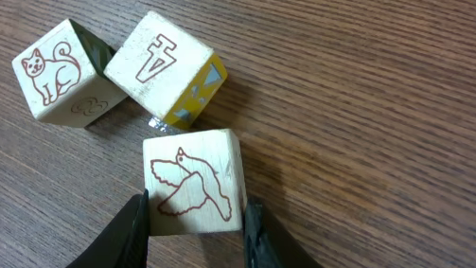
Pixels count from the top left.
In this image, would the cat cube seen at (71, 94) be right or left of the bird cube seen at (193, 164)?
Left
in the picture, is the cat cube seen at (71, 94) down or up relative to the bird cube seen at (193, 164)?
Up
